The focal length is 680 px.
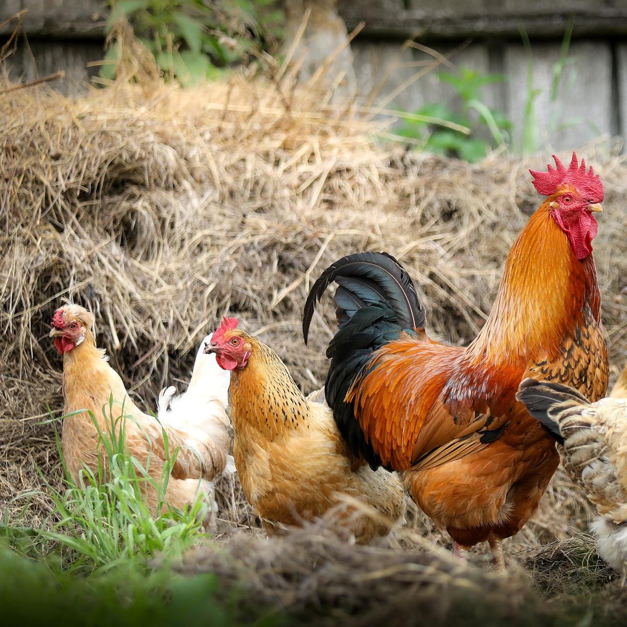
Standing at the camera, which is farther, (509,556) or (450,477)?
(509,556)

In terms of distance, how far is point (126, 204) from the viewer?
489 centimetres

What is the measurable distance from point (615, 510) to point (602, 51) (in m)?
6.00

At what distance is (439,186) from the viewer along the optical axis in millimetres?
5656

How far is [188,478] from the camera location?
12.6ft

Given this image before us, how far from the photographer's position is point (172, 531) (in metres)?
2.73

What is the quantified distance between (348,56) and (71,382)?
4.69m

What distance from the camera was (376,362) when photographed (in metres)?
3.65

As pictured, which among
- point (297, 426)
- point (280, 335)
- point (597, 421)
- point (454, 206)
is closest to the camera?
point (597, 421)

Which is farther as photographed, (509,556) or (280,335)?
(280,335)

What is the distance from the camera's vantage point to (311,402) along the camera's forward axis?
12.5 ft

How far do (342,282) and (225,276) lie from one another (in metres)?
1.08

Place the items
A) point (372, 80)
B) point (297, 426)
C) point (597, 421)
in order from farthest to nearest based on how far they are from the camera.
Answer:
point (372, 80), point (297, 426), point (597, 421)

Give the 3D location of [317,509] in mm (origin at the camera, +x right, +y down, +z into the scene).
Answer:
(22, 991, 3422)

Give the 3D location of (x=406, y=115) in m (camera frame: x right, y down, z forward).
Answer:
(0.88, -1.88, 6.43)

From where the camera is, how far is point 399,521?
148 inches

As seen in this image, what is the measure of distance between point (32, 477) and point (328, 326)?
2.07 meters

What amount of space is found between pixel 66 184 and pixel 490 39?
16.1 feet

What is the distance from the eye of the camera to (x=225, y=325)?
3.53 m

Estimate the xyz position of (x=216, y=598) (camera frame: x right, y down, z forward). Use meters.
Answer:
(-0.28, 0.83, 1.96)

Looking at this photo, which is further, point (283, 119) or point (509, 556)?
point (283, 119)

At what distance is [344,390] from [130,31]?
161 inches

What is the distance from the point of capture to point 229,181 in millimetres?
5211
